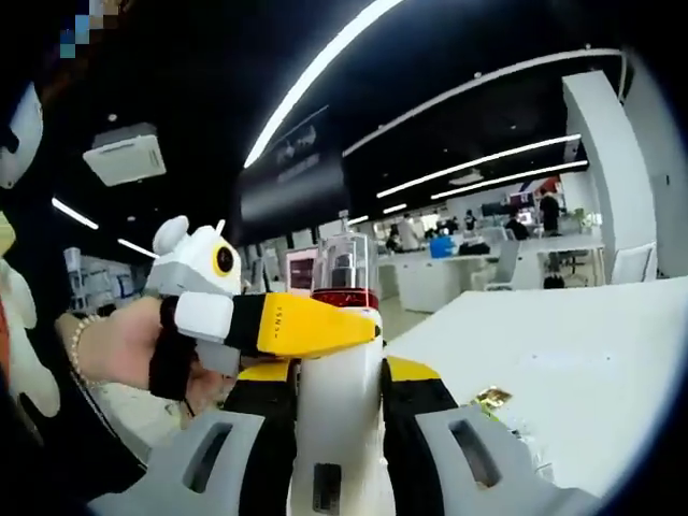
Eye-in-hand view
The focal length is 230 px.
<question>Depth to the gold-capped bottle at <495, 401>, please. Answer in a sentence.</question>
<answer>The estimated depth of the gold-capped bottle at <495, 401> from the camera is 30.8 cm.</answer>
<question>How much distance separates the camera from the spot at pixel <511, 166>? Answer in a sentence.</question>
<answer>From where the picture was taken, the spot at pixel <511, 166> is about 389.4 cm away.</answer>
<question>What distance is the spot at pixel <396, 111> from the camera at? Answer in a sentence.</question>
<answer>Along the camera's viewing axis, the spot at pixel <396, 111> is 247.8 cm out.</answer>
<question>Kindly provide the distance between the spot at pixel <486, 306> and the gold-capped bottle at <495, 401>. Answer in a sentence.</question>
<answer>Measured point to point, the spot at pixel <486, 306> and the gold-capped bottle at <495, 401> are 59.9 cm apart.</answer>
